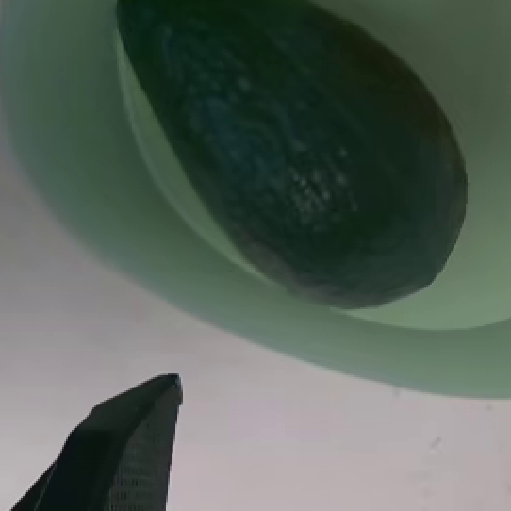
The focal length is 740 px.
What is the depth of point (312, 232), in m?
0.162
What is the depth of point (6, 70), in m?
0.172
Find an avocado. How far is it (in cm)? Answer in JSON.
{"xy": [295, 129], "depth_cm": 15.5}
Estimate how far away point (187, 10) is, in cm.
15.8
